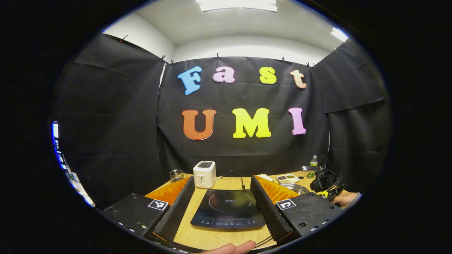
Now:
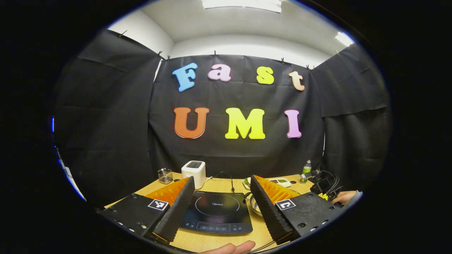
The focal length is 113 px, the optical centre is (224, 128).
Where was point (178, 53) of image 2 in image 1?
[181, 56]
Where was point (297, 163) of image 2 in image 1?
[304, 159]
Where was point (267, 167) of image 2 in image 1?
[275, 164]
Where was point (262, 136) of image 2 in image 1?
[269, 134]
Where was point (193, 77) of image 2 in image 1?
[198, 80]
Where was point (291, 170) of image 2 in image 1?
[298, 165]
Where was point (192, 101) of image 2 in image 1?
[199, 103]
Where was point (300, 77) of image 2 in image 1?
[301, 75]
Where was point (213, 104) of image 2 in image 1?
[219, 106]
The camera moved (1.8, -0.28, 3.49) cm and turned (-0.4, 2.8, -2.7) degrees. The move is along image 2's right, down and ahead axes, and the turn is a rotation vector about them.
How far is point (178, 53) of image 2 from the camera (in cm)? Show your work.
Match in image 1: (181, 56)
Lens distortion: too large to triangulate
Estimated depth ≈ 130.4 cm
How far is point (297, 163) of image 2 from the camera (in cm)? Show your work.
Match in image 1: (304, 159)
Lens distortion: too large to triangulate
Estimated depth ≈ 83.4 cm
